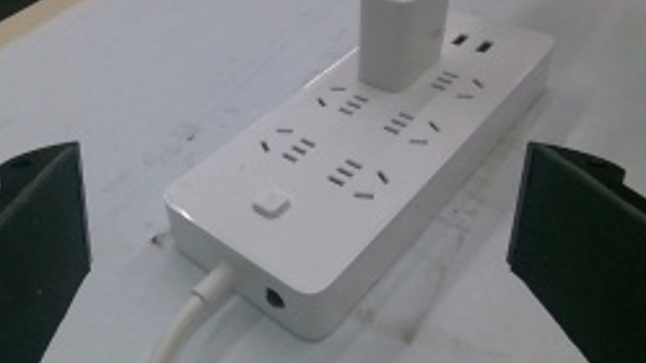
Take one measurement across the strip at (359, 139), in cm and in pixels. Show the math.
Physical span ≈ 8.9 cm
Edges: (303, 88), (436, 209)
Span in the image = √((436 - 303)² + (209 - 88)²) = 180 px
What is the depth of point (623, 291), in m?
0.08
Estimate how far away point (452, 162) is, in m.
0.24
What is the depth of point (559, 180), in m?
0.09
